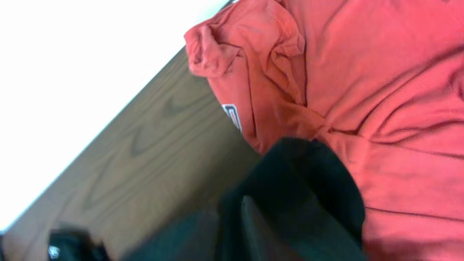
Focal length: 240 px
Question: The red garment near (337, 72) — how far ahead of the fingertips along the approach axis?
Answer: That'd be 184 mm.

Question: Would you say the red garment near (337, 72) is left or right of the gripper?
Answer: Confirmed: right.

